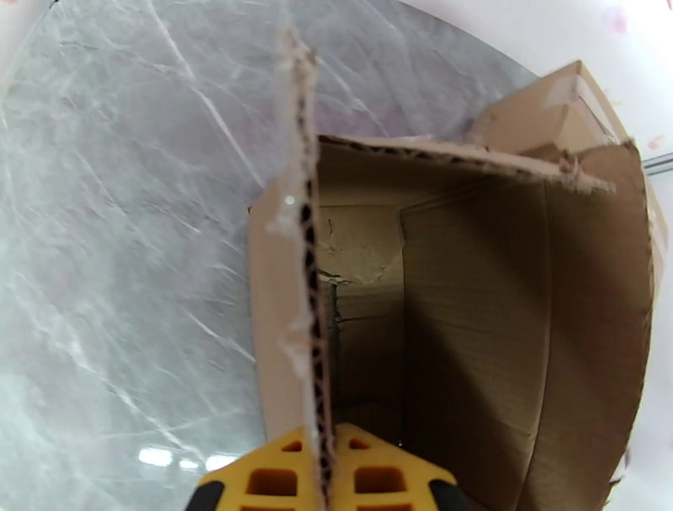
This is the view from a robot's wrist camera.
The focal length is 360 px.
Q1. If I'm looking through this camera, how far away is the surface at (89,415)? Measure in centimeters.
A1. 22.7

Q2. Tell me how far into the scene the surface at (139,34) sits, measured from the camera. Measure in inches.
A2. 10.0

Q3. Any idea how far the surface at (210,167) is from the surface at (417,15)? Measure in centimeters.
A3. 33.4

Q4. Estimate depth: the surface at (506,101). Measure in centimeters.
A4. 29.9

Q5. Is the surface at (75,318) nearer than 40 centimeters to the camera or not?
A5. Yes

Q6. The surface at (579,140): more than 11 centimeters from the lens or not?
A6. Yes

